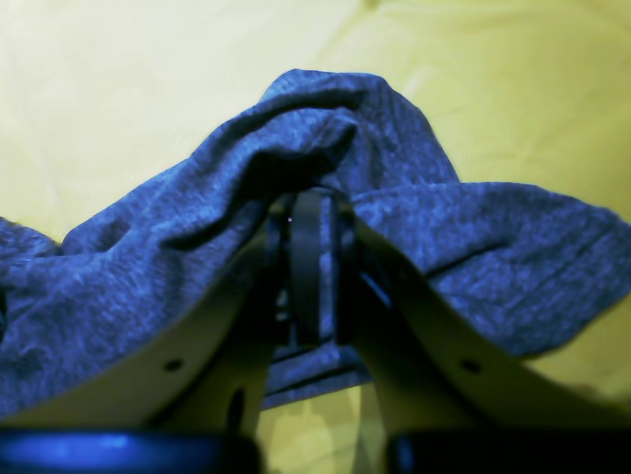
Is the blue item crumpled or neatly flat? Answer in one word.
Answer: Crumpled
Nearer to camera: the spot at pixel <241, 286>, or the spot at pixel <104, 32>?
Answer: spot at pixel <241, 286>
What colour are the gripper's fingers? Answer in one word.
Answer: Black
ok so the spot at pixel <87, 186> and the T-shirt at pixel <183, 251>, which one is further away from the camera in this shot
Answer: spot at pixel <87, 186>
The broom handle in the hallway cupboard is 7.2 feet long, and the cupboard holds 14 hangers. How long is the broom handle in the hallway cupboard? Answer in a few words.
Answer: 7.2 feet
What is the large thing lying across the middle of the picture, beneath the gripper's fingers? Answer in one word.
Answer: Cloth
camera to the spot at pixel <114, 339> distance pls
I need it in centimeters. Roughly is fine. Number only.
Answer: 17
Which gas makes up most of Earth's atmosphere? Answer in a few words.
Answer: Nitrogen
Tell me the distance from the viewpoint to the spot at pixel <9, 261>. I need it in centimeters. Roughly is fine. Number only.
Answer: 21
